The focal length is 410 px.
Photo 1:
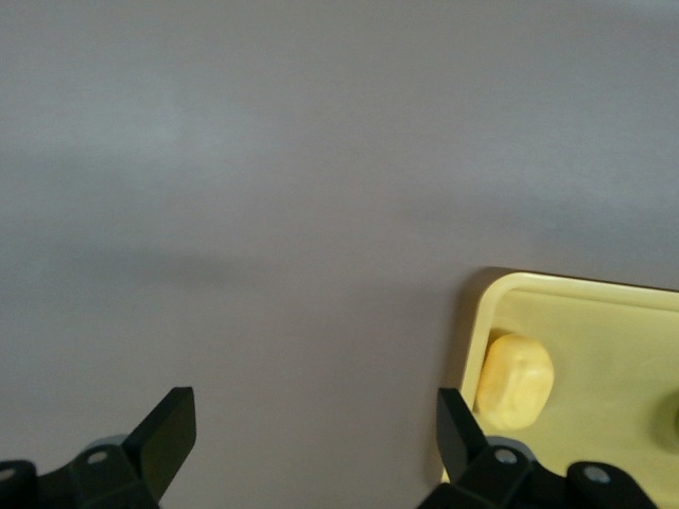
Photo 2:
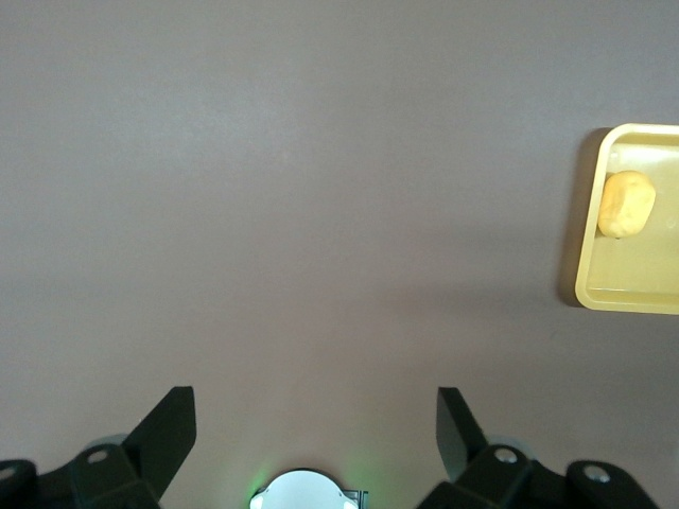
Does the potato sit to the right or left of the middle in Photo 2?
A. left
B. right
B. right
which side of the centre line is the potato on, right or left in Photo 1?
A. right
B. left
A. right
